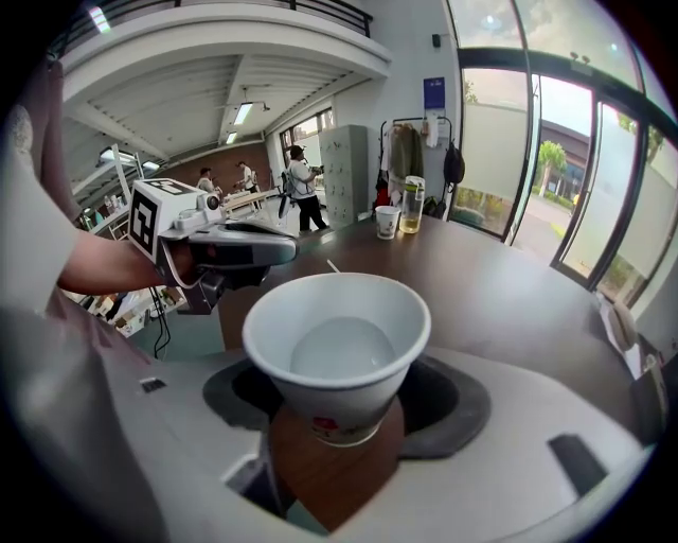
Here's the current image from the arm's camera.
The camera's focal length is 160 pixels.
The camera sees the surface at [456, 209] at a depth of 7.1 ft.
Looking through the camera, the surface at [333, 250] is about 1.5 ft away.
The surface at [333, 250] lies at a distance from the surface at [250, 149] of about 25.2 ft.
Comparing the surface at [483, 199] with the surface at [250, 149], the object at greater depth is the surface at [250, 149].
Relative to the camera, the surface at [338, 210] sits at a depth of 11.3 ft.
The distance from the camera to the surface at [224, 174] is 16.6 ft.
